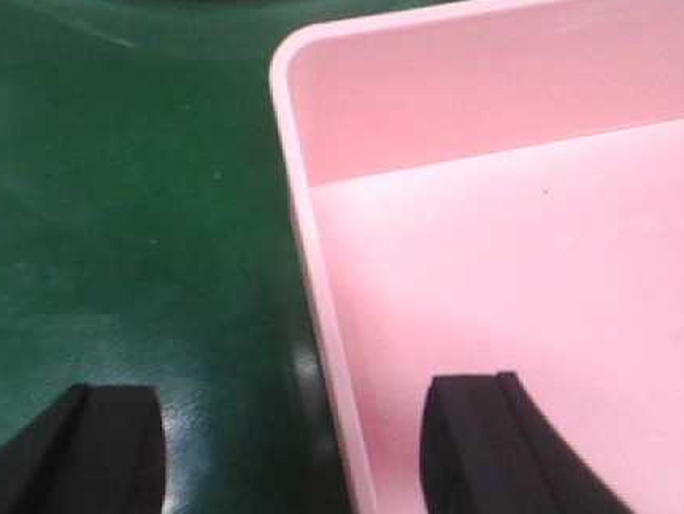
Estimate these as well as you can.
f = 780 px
- The spot at pixel [637, 452]: less than 14 centimeters from camera?
- no
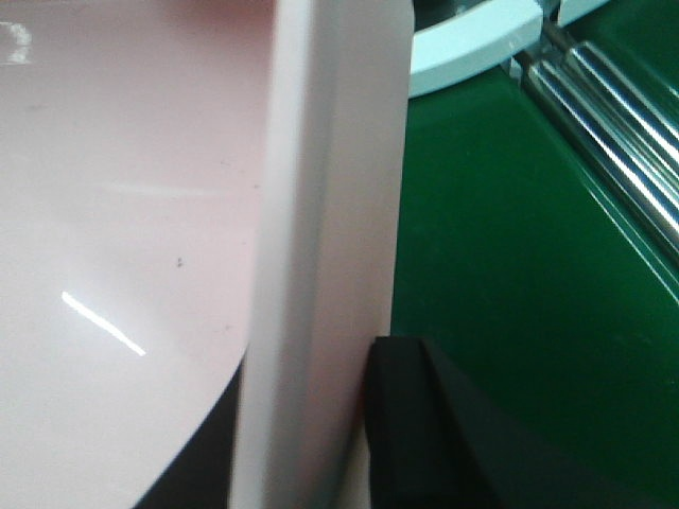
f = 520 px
- The spot at pixel [573, 269]: less than 60 centimeters from camera?
- yes
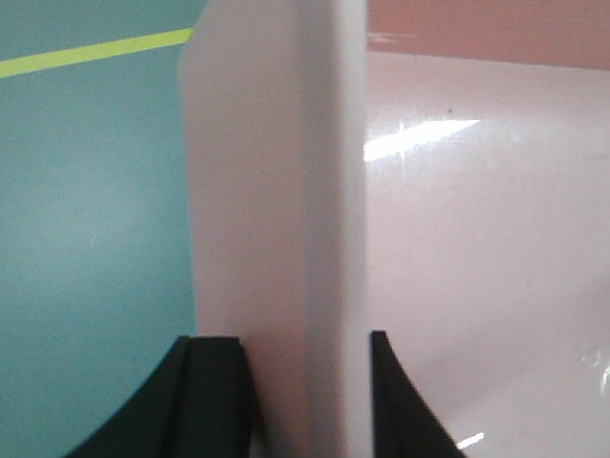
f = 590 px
- The spot at pixel [287, 402]: less than 4 centimeters from camera?
- no
